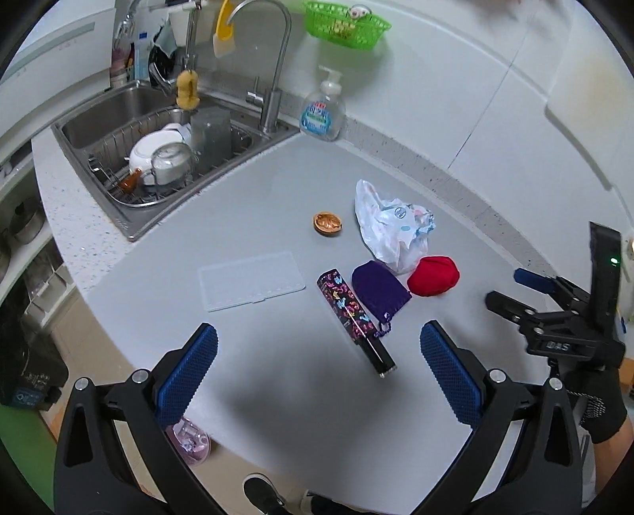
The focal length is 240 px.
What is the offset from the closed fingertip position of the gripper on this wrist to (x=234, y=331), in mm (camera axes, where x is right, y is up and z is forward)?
(-79, -38, 88)

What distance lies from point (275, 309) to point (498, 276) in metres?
0.426

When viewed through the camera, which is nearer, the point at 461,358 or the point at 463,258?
the point at 461,358

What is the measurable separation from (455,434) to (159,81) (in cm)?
84.7

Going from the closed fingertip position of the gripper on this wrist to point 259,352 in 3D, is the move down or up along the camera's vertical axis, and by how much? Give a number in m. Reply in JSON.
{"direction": "down", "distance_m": 0.056}

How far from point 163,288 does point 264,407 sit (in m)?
0.157

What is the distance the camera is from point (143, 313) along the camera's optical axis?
0.648 feet

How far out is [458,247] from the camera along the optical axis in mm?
390

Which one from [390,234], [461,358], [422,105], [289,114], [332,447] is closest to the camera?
[461,358]

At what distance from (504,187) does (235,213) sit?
1.657 feet

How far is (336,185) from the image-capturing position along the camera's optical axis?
39.0 centimetres

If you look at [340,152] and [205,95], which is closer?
[340,152]

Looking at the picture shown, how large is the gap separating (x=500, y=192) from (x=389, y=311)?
0.381 meters

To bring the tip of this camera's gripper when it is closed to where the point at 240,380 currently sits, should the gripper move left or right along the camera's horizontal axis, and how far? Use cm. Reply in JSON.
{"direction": "left", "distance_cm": 6.9}

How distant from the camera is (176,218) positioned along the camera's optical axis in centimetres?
27.2

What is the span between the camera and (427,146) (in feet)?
1.379

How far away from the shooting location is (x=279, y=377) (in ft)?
0.673

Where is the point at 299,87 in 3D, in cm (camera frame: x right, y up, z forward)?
(-4.0, 38.7, 45.9)

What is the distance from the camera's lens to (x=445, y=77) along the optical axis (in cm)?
30.6

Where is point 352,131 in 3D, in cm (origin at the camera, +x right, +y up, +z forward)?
(7.6, 27.0, 47.1)

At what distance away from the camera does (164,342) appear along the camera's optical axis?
0.191 metres

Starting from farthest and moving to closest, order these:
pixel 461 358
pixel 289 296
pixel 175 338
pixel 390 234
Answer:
pixel 390 234
pixel 289 296
pixel 175 338
pixel 461 358

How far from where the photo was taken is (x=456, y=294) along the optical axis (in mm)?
323

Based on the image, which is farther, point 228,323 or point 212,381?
point 228,323

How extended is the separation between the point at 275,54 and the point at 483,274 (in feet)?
2.115

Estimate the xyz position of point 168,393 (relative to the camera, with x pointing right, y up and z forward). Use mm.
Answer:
(-49, -45, 60)

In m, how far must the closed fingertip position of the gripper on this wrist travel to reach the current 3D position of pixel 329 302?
0.132
